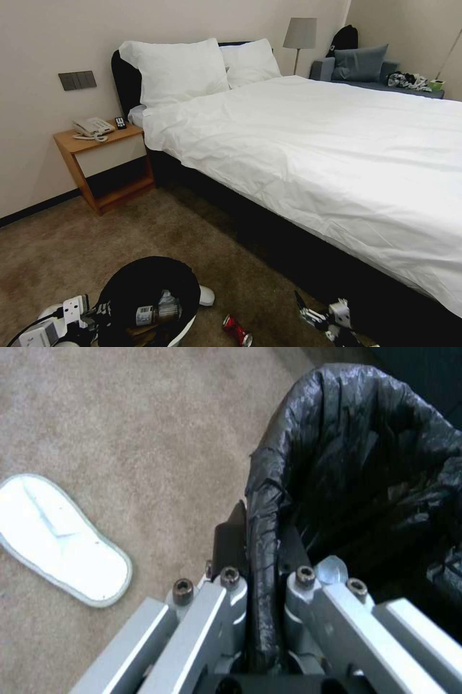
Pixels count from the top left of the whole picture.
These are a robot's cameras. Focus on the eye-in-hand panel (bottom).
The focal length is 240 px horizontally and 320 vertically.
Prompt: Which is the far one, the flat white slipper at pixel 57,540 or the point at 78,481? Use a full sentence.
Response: When the flat white slipper at pixel 57,540 and the point at 78,481 are compared by camera distance, the farther is the point at 78,481.

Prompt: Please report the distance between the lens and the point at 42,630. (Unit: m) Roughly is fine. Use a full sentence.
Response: The point at 42,630 is at a depth of 0.36 m.

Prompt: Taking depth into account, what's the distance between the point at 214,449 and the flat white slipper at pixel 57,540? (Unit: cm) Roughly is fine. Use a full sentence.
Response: The vector from the point at 214,449 to the flat white slipper at pixel 57,540 has a length of 35 cm.

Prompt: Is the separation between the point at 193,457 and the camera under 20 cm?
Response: No.

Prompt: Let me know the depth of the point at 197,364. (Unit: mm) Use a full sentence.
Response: The point at 197,364 is at a depth of 701 mm.

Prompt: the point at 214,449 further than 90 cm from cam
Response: No.

